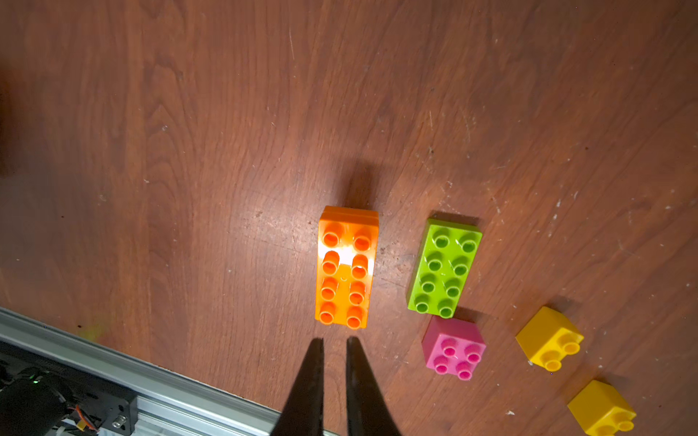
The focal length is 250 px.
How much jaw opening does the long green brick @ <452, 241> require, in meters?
0.030 m
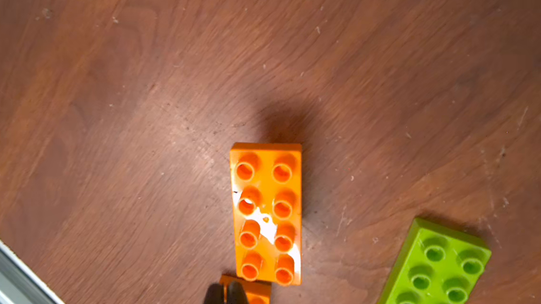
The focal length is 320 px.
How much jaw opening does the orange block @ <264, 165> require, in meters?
0.031 m
